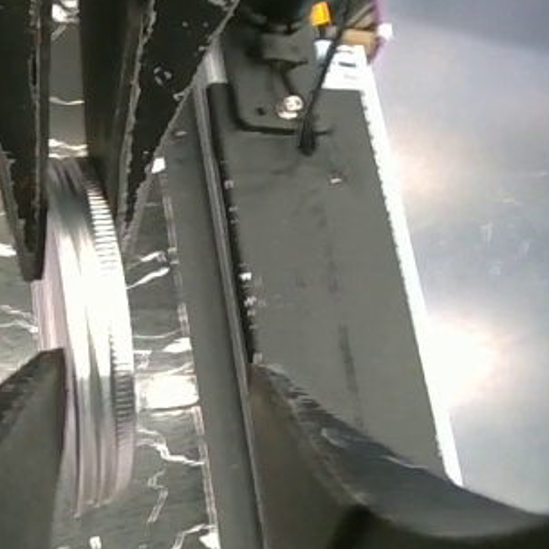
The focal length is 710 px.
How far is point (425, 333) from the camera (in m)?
0.45
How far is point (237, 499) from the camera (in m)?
0.37
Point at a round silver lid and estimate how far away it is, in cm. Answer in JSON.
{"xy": [82, 293], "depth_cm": 13.3}
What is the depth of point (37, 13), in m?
0.10
